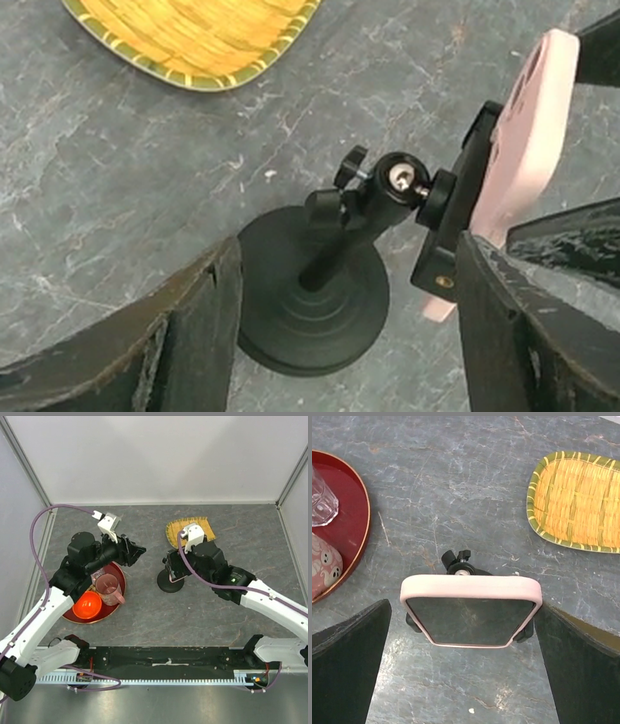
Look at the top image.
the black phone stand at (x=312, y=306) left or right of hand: Left
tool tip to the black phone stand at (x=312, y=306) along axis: 0.123 m
